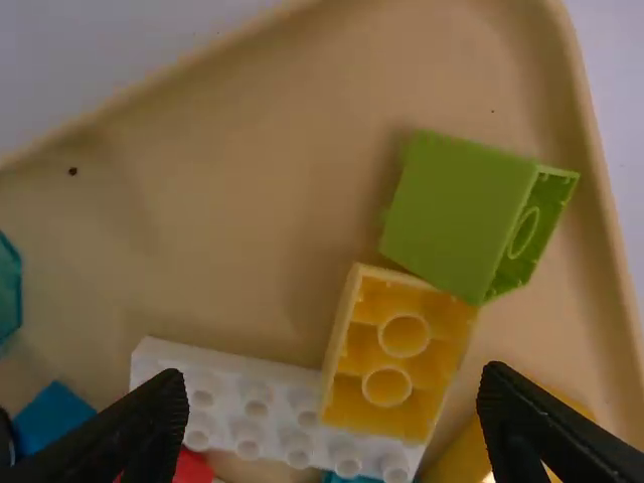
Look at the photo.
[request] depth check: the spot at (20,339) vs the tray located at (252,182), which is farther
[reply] The spot at (20,339)
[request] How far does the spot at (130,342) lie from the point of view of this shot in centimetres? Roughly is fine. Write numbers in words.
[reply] Thirteen centimetres
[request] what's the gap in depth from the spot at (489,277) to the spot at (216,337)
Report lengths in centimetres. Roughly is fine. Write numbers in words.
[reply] Four centimetres
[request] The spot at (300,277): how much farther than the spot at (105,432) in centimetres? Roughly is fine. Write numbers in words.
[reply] Six centimetres
